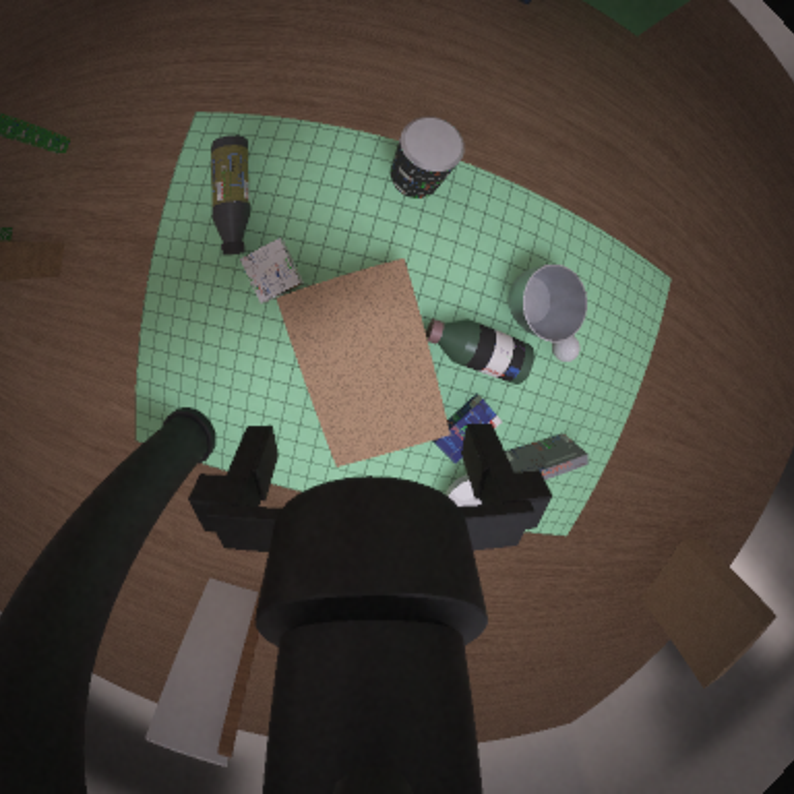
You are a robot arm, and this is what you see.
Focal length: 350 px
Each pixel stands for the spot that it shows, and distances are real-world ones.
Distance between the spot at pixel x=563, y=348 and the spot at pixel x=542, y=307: 0.07 meters
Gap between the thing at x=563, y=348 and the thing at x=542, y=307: 0.02 meters
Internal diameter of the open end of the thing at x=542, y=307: 0.09 meters
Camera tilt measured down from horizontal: 71 degrees
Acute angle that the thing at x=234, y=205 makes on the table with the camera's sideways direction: 88 degrees
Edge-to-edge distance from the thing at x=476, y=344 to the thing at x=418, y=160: 0.16 meters
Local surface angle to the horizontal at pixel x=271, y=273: 0 degrees
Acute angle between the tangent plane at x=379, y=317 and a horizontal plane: 0 degrees
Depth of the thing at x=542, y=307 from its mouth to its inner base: 0.07 meters
